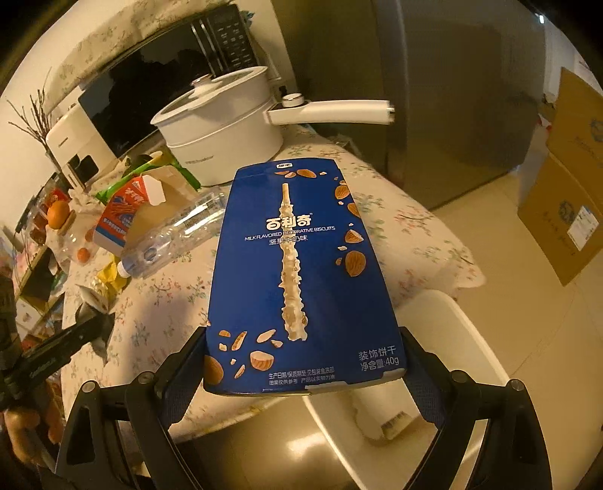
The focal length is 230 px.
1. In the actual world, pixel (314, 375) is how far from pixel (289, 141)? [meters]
0.471 m
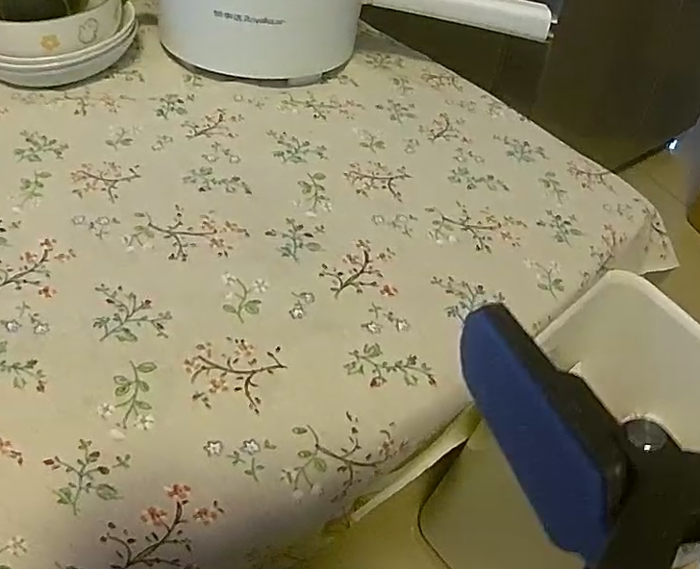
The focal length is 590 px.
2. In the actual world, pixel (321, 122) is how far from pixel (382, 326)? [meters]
0.232 m
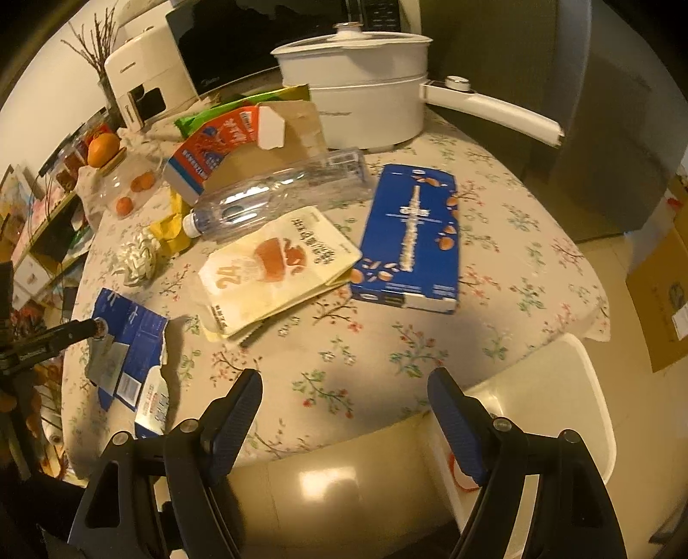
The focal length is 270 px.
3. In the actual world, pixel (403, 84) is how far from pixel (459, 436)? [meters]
0.373 m
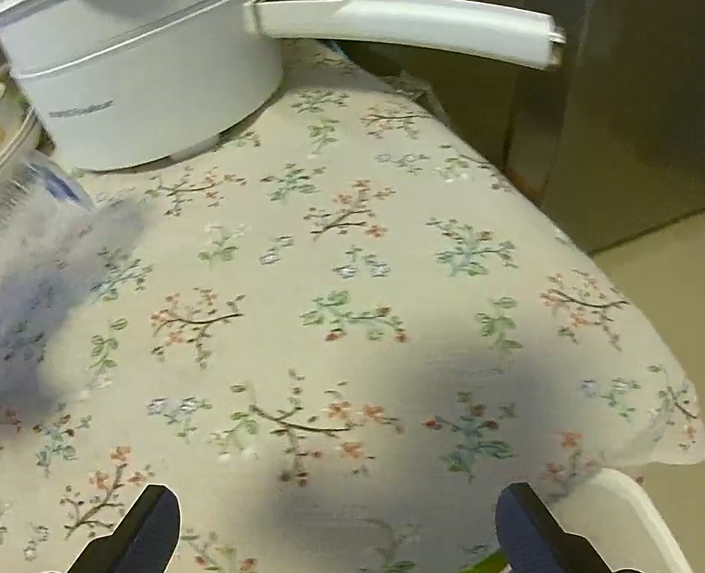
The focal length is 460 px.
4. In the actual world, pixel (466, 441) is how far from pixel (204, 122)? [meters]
0.282 m
